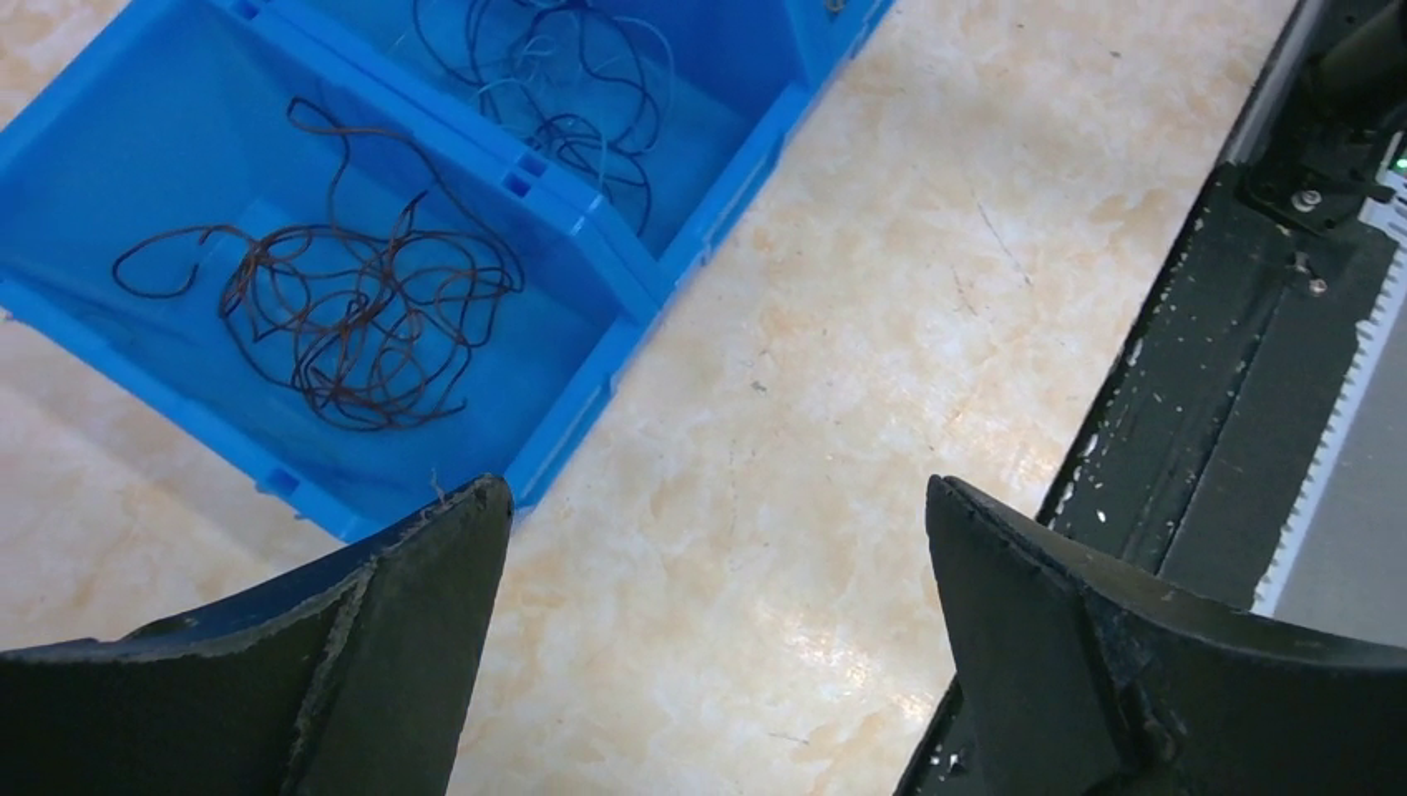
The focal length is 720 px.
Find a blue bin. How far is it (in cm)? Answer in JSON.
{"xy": [153, 148], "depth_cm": 31.2}
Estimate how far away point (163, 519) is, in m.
0.355
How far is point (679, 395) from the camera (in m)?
0.387
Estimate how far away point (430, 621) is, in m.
0.108
